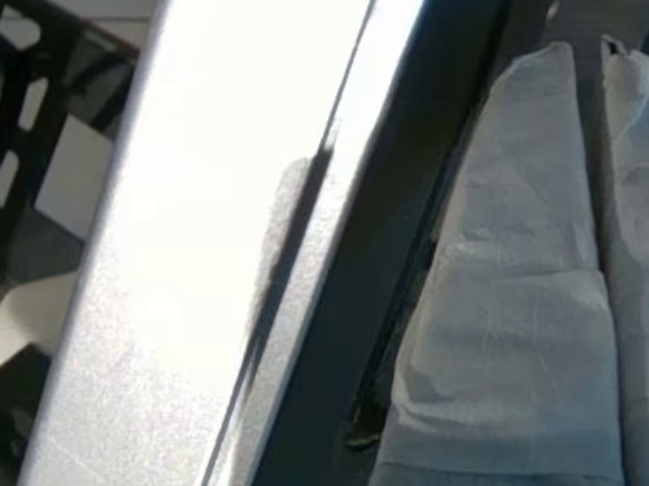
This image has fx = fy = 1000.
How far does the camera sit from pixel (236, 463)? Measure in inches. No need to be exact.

Around 5 in.

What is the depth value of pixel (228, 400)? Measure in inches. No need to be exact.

Around 5 in.

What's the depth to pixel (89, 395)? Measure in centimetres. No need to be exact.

Around 12 cm.

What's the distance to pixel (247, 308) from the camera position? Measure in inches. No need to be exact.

Around 4 in.

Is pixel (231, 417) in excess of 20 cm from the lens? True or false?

False.

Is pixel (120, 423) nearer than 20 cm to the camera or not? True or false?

True.

